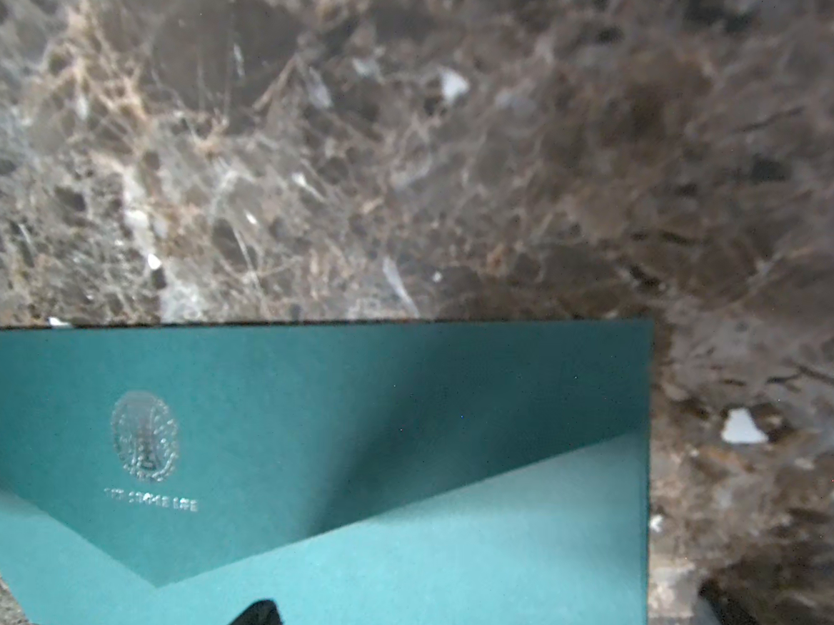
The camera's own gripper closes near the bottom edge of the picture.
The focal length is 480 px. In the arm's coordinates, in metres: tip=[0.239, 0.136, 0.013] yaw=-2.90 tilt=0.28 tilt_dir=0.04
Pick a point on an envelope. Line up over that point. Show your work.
Envelope: at (390, 477)
Spot straight below the gripper: (500, 582)
Error right in the picture ≈ -0.024 m
Error up in the picture ≈ 0.020 m
Picture right, in the arm's axes = (cos(yaw), sin(yaw)) = (cos(-2.90), sin(-2.90)) = (-0.971, -0.239)
Picture up, in the arm's axes = (-sin(yaw), cos(yaw)) = (0.239, -0.971)
Move = error right × picture right + error up × picture up = -0.024 × (-0.971, -0.239) + 0.020 × (0.239, -0.971) = (0.028, -0.014) m
Goal = tip + move = (0.239, 0.136) + (0.028, -0.014) = (0.267, 0.122) m
Distance to move = √(0.028² + (-0.014)²) = 0.031 m
Lined up to begin with (within 0.02 m)? 0.031 ≥ 0.02, so no
